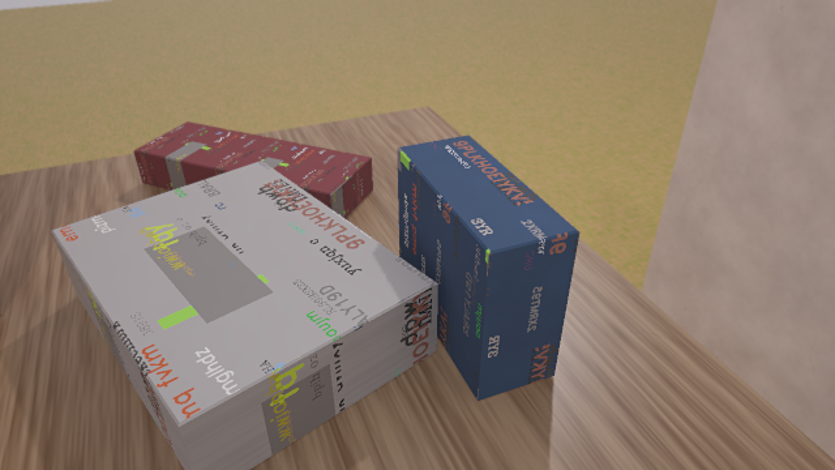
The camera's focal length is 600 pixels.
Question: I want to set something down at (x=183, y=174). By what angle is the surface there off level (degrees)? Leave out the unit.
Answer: 90

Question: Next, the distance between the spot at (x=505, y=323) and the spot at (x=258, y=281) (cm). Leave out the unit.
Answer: 10.3

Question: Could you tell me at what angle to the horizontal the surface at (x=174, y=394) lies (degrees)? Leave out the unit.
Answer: 0

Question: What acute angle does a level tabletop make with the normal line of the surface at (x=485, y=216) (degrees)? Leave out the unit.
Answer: 90

